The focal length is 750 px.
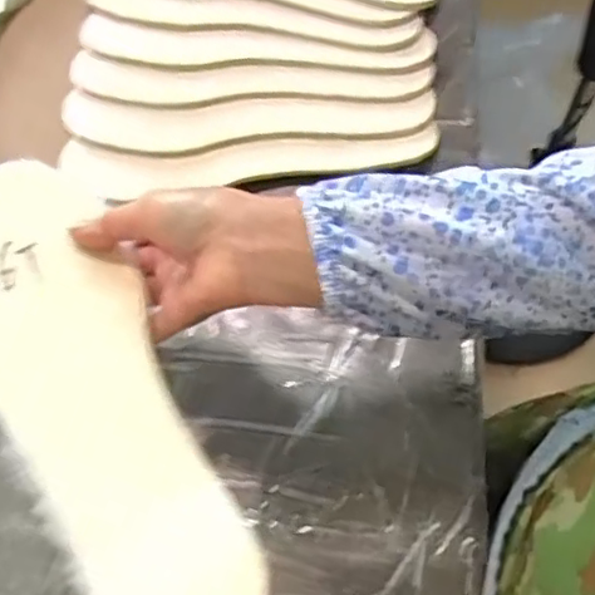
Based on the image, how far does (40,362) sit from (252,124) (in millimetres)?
273

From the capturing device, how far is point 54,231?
0.40 m

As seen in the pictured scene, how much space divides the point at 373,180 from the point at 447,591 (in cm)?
24.7

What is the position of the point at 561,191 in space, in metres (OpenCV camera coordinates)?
(0.117, -0.047, 0.337)

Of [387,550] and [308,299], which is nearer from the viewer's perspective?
[308,299]

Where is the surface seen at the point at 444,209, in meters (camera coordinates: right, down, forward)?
(0.068, -0.041, 0.350)

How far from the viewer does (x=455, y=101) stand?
1.898 feet

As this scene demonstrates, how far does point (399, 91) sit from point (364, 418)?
251 millimetres

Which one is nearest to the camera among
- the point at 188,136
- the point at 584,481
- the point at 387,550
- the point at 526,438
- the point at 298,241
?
the point at 584,481

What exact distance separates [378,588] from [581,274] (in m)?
0.23

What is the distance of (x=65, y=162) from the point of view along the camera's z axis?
0.56 meters

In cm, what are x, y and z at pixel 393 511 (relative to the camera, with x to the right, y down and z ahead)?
(5.8, 13.1, 46.5)

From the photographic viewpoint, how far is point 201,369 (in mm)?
498

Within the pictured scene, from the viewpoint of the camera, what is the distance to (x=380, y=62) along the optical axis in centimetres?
57.8

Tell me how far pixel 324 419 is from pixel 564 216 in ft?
0.70

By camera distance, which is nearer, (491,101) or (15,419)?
(15,419)

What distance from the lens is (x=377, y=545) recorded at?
1.499 feet

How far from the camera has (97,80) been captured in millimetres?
577

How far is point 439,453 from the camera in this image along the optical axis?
0.47 m

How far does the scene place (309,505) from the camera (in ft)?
1.53

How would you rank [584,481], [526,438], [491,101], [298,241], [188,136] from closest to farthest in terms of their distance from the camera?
[584,481] < [298,241] < [526,438] < [188,136] < [491,101]

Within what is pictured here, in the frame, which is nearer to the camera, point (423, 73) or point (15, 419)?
point (15, 419)

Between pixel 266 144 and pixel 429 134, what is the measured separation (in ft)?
0.39
